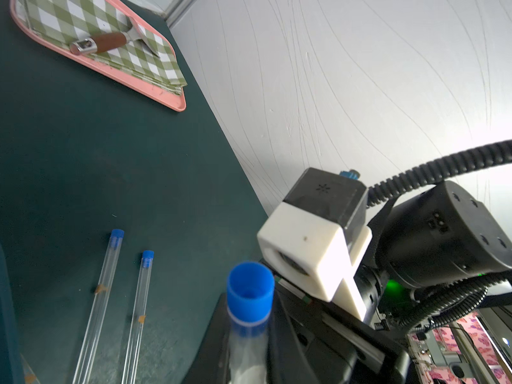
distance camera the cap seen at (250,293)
6.6 centimeters
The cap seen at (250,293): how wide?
1.4 centimeters
